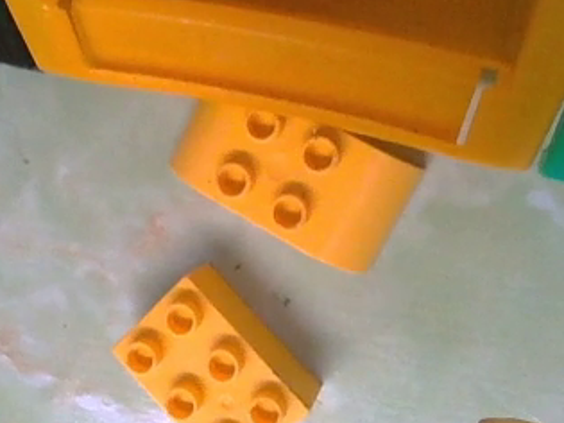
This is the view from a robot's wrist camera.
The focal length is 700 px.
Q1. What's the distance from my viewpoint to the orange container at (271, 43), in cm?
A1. It's roughly 14.7 centimetres from the lens.

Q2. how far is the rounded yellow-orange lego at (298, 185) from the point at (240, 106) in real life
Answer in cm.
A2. Straight line: 2.5 centimetres.

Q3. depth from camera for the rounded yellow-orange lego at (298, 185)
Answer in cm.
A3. I'd say 17.3 centimetres.

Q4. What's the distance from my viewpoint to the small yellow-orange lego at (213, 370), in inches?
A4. The camera is 7.2 inches from the small yellow-orange lego at (213, 370).

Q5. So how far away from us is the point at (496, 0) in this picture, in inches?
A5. That's 6.8 inches.

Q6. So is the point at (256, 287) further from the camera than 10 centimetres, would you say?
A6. Yes

